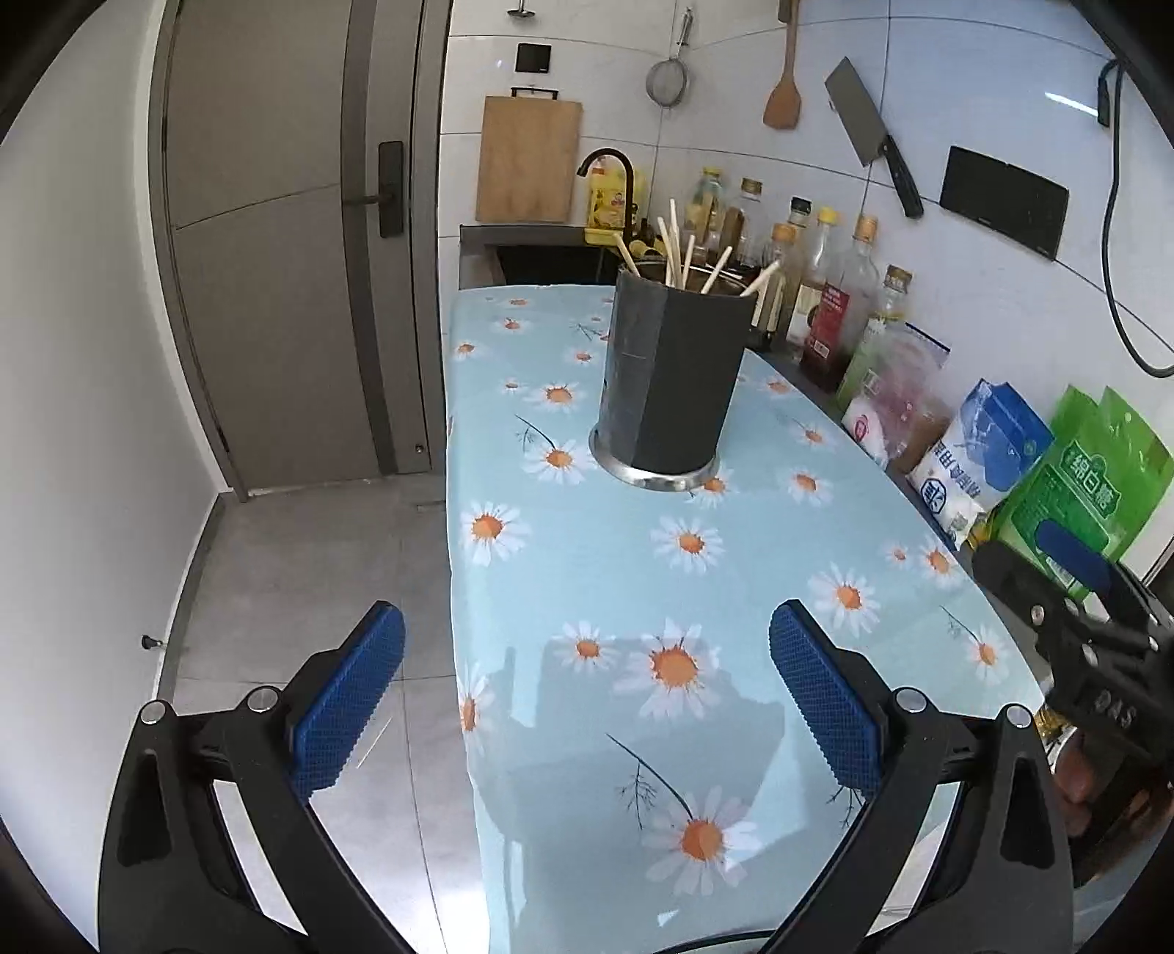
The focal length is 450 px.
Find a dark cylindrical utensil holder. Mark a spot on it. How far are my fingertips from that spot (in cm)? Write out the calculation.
Where the fingertips would meet: at (585, 595), depth: about 13.1 cm
Dark cylindrical utensil holder: at (674, 349), depth: about 30.0 cm
Forward = object depth - fingertip depth = 30.0 - 13.1 = 16.9 cm
Right of the fingertips: about 6.1 cm
Down from the fingertips: about -12.3 cm
Total distance = sqrt(forward^2 + right^2 + down^2) = sqrt(16.9^2 + 6.1^2 + (-12.3)^2) = 21.8 cm
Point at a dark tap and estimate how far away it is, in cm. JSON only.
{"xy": [629, 177], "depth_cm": 94.3}
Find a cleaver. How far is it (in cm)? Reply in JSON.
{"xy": [870, 147], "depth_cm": 40.6}
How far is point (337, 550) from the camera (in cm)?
132.5
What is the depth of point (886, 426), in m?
0.421
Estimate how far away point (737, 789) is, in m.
0.188
